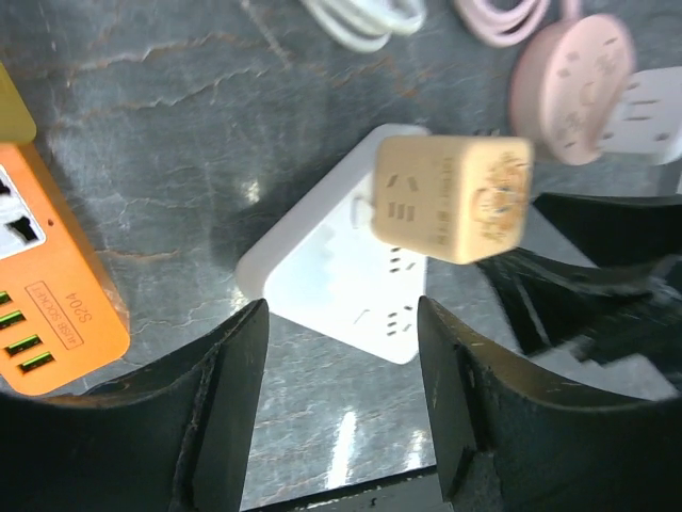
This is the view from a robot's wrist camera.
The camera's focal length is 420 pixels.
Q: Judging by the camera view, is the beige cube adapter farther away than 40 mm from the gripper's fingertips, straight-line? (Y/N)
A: Y
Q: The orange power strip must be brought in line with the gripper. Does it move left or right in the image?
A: right
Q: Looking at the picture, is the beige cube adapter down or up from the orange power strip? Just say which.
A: up
